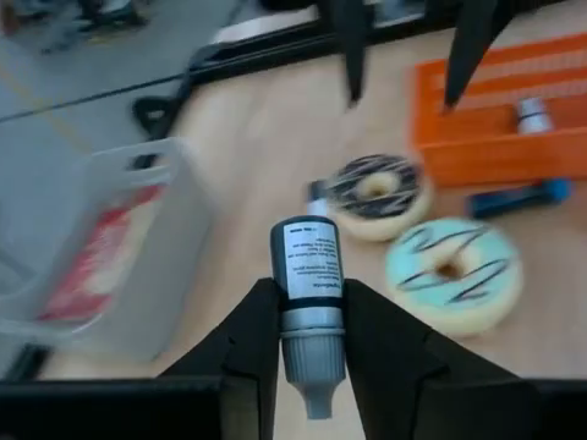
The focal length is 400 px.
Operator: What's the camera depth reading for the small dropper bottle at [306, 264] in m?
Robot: 0.103
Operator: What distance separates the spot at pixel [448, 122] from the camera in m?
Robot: 0.375
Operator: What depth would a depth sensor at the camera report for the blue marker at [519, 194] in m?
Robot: 0.291
